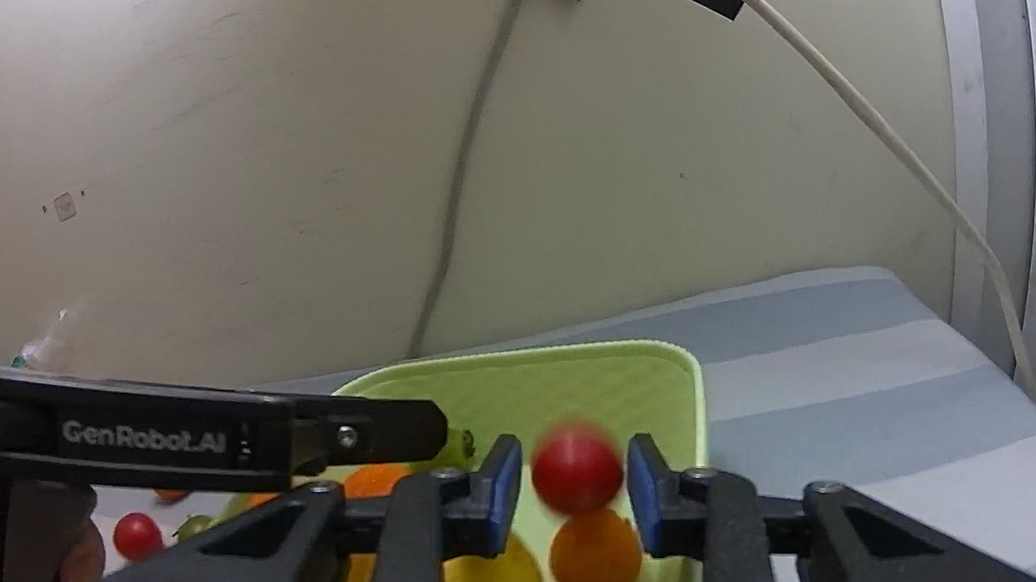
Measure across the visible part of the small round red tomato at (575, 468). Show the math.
Actual span ≈ 2.1 cm
Edge pixels: (531, 476), (620, 460)
Span in the image = √((620 - 531)² + (476 - 460)²) = 90 px
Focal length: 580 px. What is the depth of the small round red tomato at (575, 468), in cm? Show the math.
Distance = focal length · actual span / span in the image = 580 · 2.1 / 90 = 13.5 cm
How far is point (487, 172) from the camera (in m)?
0.358
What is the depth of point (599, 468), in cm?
13.0
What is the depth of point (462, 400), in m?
0.256
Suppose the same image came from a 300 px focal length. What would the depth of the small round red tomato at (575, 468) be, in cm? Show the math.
Distance = focal length · actual span / span in the image = 300 · 2.1 / 90 = 7.0 cm
